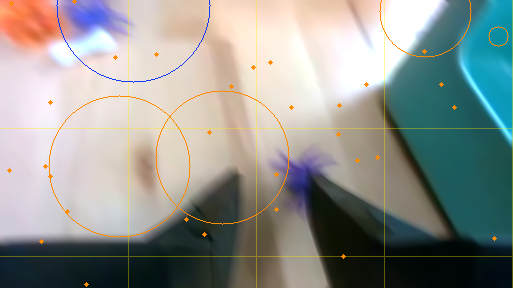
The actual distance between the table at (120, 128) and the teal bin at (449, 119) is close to 13.7 cm.
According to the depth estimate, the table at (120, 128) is 11.1 cm from the camera.
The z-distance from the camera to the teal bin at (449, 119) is 10.4 cm.
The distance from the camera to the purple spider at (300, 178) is 11.9 cm.
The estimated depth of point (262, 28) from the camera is 15.3 cm.
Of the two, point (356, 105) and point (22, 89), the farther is point (356, 105).
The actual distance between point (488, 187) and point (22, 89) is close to 19.1 cm.
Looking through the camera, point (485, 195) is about 9.9 cm away.
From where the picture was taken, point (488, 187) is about 9.7 cm away.
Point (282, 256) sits 10.4 cm from the camera.
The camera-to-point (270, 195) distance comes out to 11.4 cm.
